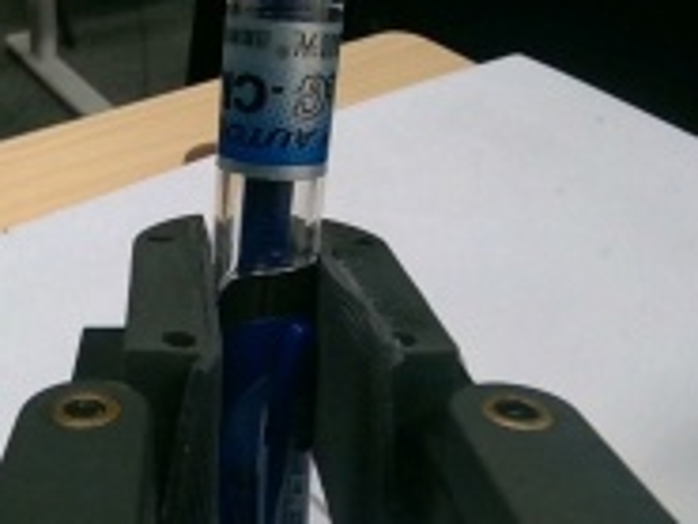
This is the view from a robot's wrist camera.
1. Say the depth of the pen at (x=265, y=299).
Relative to the camera, the pen at (x=265, y=299) sits at a depth of 10.3 cm.
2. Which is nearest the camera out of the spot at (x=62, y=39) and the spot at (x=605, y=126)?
Of the spot at (x=62, y=39) and the spot at (x=605, y=126), the shallower in depth is the spot at (x=605, y=126).
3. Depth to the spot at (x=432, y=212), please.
Along the camera's viewing axis, the spot at (x=432, y=212) is 42.3 cm out.
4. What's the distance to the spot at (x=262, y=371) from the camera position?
Relative to the camera, the spot at (x=262, y=371) sits at a depth of 10.1 cm.
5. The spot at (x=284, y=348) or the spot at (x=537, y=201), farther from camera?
Of the spot at (x=284, y=348) and the spot at (x=537, y=201), the one farther from the camera is the spot at (x=537, y=201).
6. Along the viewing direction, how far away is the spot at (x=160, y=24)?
The spot at (x=160, y=24) has a depth from the camera of 207.2 cm.
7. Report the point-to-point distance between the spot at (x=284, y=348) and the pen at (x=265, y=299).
distance from the spot at (x=284, y=348) to the pen at (x=265, y=299) is roughly 0.7 cm
